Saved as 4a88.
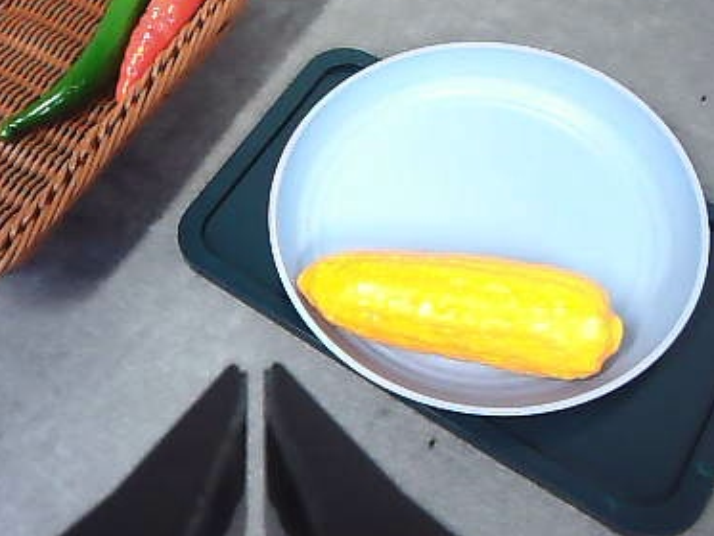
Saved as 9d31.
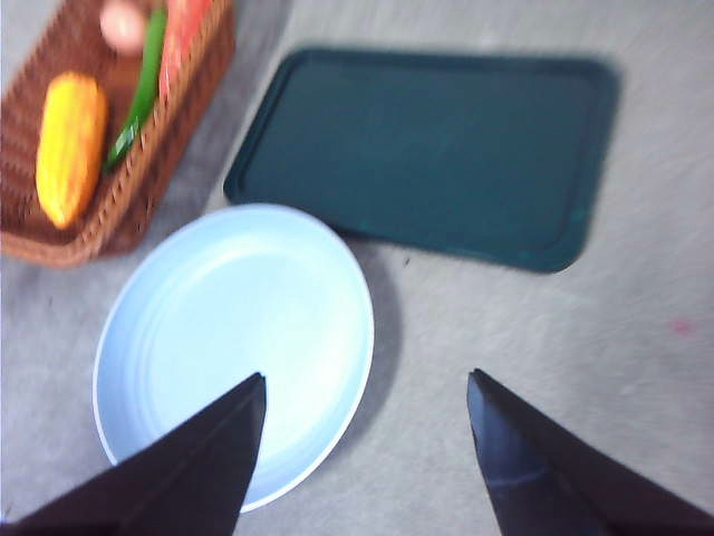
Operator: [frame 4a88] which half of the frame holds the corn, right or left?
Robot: Right.
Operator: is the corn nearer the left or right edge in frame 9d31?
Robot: Left.
